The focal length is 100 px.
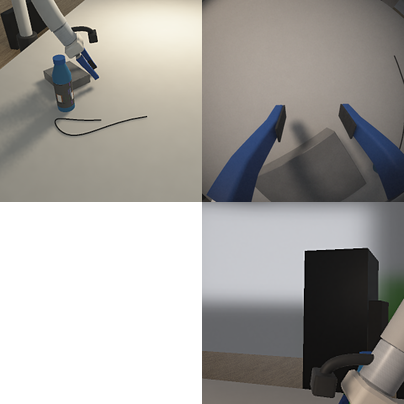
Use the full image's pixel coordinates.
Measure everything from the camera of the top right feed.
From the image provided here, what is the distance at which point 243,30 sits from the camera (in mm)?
142

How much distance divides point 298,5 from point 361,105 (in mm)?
246

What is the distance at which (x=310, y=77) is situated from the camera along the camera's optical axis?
131 millimetres

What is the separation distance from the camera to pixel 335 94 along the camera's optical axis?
0.426 feet

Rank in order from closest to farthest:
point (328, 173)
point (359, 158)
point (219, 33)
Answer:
point (328, 173) < point (359, 158) < point (219, 33)

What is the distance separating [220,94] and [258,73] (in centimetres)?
7.7

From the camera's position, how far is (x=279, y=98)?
0.415ft

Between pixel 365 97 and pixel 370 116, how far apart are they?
0.03 metres

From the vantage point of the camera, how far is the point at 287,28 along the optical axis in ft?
0.47

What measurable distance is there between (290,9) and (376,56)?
0.661ft

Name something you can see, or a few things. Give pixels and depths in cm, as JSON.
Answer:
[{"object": "box", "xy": [312, 172], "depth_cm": 8.7}]

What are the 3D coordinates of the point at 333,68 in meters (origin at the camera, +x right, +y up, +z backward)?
(0.045, 0.048, -0.135)

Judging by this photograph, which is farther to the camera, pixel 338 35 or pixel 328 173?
pixel 338 35

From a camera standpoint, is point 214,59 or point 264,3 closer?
point 214,59

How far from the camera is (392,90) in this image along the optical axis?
5.33 inches

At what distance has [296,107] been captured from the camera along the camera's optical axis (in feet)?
0.41

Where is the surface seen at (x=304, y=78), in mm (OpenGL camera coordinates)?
(2, 30, -131)

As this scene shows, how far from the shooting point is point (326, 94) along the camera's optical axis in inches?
5.09
